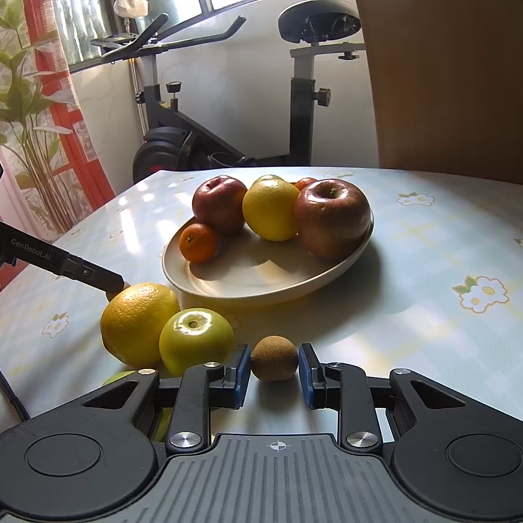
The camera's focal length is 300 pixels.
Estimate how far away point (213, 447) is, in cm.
5.7
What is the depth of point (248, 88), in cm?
102.0
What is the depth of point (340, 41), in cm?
59.6
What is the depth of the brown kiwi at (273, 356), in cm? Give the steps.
Physical size ≈ 2.3 cm
Edge pixels: (273, 335), (275, 381)
Apparent size = sqrt((275 - 273)^2 + (381 - 335)^2) = 46 px
Distance = focal length * physical size / apparent size = 300 * 2.3 / 46 = 15.0 cm
